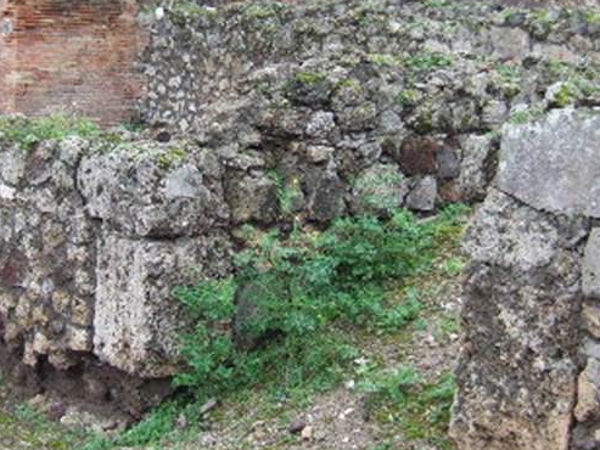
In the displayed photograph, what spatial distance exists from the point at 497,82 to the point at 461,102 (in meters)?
0.34

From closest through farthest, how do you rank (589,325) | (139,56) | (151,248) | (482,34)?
(589,325) → (151,248) → (482,34) → (139,56)

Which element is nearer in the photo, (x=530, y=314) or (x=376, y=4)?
(x=530, y=314)

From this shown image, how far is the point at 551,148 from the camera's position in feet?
10.5

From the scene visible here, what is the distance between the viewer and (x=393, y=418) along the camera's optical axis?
4145 millimetres

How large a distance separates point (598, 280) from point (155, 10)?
9157mm

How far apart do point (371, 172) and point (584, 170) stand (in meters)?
2.20

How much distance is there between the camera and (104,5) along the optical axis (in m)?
13.7

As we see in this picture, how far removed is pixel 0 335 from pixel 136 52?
8.40 metres

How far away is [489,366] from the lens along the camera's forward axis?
3.32m

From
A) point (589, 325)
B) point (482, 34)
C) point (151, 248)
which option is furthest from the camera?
point (482, 34)

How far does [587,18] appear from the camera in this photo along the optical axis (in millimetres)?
9523

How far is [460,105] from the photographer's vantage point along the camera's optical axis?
564 centimetres

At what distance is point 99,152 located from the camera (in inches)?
190

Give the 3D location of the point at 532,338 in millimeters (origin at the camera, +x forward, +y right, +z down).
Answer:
(3223, 596, 292)

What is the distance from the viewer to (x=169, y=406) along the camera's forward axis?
4.77 metres

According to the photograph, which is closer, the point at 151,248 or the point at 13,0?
the point at 151,248

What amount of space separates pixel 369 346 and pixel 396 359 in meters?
0.16

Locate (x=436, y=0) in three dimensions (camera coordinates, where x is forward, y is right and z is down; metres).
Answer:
(11.30, 1.23, -2.03)

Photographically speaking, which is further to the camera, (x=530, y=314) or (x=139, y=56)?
(x=139, y=56)

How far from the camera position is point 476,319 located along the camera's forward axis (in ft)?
11.0

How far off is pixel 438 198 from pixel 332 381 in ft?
4.39

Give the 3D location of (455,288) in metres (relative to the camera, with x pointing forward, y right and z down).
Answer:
(4.87, 0.60, 0.25)
